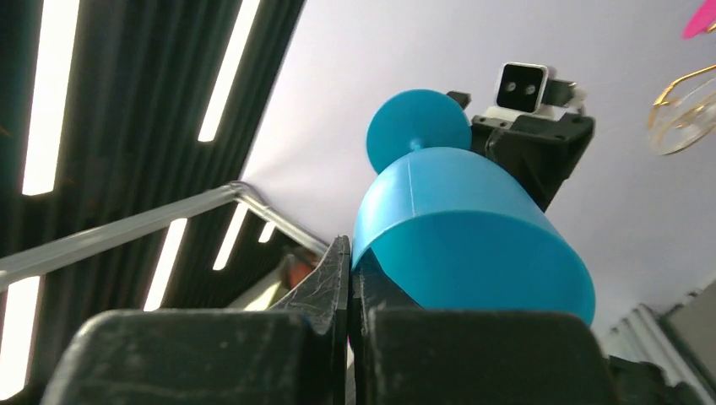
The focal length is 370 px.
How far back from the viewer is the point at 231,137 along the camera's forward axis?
2380 mm

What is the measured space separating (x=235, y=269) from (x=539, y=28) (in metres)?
3.681

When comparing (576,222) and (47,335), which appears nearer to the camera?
(576,222)

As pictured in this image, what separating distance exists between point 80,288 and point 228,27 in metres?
1.964

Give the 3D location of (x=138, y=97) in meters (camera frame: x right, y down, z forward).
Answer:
(-1.183, -0.567, 1.929)

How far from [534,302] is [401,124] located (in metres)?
0.148

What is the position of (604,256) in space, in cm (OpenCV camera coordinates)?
(49.0, 10.5, 72.6)

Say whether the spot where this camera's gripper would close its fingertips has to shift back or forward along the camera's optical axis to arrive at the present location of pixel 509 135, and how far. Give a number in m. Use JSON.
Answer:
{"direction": "forward", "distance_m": 0.072}

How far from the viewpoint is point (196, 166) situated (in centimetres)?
240.3

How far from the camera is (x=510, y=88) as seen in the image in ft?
1.103

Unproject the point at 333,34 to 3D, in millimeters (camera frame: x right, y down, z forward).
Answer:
(-54, -350, 750)

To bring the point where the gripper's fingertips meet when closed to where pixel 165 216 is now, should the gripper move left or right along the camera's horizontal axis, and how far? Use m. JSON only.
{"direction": "left", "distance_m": 0.408}

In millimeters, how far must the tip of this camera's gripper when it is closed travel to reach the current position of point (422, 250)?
32

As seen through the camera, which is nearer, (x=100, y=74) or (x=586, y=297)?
(x=586, y=297)

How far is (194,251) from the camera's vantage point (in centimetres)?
329.7

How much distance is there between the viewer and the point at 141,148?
208.9 cm

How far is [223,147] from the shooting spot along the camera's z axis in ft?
7.869

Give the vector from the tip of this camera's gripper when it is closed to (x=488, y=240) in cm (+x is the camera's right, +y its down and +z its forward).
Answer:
(5.6, -0.2, 0.0)

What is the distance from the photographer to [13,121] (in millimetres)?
1647

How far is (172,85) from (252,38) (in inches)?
20.31

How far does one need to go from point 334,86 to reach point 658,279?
0.756 metres

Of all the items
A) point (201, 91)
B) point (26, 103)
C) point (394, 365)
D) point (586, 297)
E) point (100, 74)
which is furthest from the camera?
point (201, 91)

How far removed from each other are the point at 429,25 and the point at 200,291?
3523 mm

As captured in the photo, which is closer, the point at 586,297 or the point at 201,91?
the point at 586,297

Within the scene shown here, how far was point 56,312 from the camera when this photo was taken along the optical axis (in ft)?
7.660

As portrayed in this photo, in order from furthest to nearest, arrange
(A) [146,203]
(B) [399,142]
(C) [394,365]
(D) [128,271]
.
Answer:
(D) [128,271] > (A) [146,203] > (B) [399,142] > (C) [394,365]

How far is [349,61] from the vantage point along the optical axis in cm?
75.7
